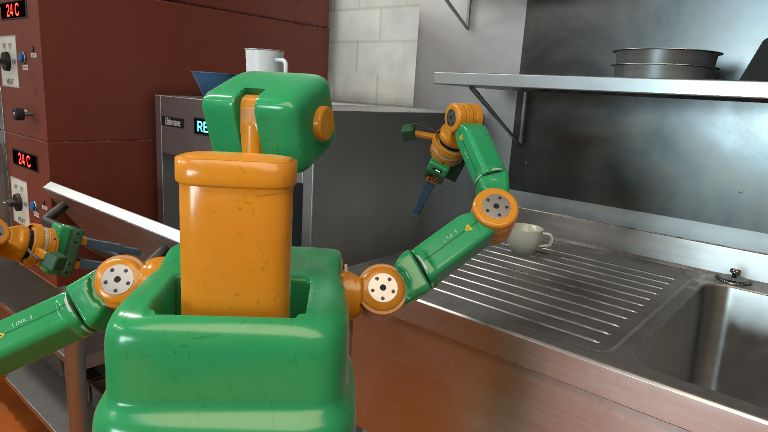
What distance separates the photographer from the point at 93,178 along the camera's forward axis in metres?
1.41

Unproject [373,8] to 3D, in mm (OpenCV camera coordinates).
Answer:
(-34, -663, 1786)

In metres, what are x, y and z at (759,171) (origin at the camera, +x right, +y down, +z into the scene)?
(0.787, -0.093, 1.171)

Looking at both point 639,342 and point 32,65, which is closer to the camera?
point 639,342

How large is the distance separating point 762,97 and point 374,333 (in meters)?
0.76

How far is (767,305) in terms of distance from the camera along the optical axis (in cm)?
110.1

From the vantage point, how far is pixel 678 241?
127.1 cm

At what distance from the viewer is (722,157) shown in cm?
121.1

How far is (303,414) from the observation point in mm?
590

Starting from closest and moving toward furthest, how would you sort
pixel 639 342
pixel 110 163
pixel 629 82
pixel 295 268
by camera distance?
1. pixel 295 268
2. pixel 639 342
3. pixel 629 82
4. pixel 110 163

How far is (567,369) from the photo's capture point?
2.595ft

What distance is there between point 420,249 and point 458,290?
23.2 cm

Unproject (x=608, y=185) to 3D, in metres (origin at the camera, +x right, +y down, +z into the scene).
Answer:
(0.553, -0.075, 1.376)

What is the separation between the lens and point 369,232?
127.3cm

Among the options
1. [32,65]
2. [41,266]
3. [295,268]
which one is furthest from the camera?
[32,65]

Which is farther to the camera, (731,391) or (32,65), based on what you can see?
(32,65)

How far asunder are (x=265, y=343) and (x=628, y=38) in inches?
45.01

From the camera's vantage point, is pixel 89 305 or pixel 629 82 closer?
pixel 89 305

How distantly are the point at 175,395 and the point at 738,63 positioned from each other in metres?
1.24

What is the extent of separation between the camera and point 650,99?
1.29 metres

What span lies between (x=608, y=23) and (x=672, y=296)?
2.188 feet

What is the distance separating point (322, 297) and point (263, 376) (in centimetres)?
11.1

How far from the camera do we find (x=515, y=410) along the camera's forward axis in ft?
2.83
